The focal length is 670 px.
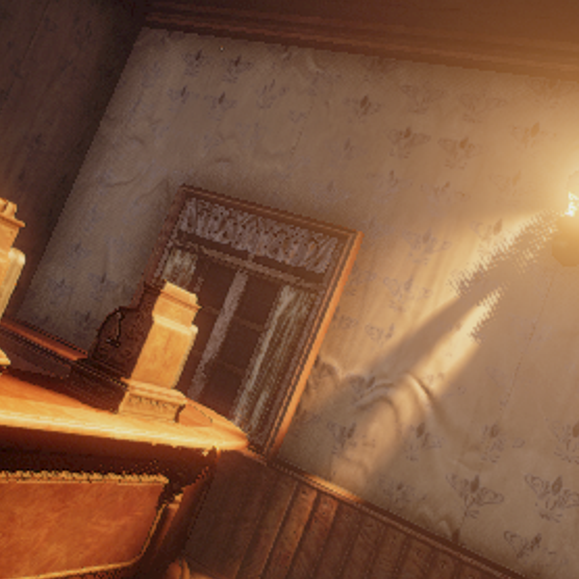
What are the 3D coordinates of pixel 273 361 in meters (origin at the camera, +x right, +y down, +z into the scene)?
(-0.11, 0.49, 4.50)

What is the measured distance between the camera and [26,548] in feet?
7.65

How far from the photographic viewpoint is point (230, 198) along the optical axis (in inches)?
195

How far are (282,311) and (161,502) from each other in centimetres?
184

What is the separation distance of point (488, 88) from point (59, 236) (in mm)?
3598

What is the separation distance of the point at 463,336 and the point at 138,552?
226 cm

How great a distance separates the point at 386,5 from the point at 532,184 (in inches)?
62.1

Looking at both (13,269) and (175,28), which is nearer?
(13,269)

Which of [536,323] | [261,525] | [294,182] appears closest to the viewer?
[536,323]

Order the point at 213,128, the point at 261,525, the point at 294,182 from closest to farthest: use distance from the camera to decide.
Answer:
the point at 261,525, the point at 294,182, the point at 213,128

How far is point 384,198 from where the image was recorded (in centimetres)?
454

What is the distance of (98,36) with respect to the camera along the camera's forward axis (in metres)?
5.57

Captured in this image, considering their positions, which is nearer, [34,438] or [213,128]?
[34,438]

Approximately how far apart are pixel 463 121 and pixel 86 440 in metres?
3.20

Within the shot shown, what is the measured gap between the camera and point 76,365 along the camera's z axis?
2932mm

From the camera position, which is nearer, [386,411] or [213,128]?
[386,411]

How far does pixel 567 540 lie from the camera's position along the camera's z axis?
3.56m

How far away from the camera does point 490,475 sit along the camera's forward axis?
3.80m

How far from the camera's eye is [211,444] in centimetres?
305

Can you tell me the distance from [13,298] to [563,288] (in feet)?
13.9

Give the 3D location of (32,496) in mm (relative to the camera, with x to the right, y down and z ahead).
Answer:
(-904, 729, 2286)

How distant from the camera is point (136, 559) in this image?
296 cm

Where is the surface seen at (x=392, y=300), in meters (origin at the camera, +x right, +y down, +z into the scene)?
(0.66, 0.08, 4.32)
